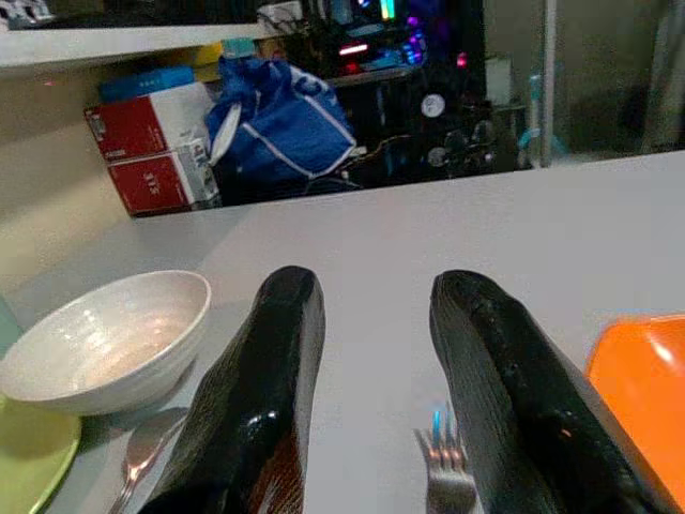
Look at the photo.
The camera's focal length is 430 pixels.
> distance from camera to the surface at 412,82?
919 millimetres
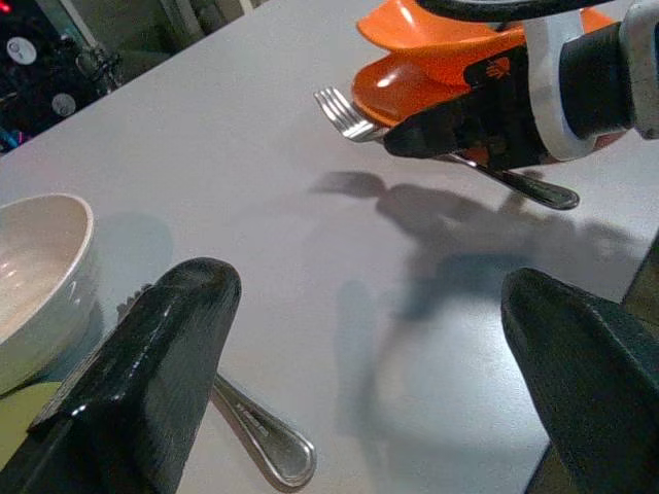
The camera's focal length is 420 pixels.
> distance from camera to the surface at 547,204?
241 millimetres
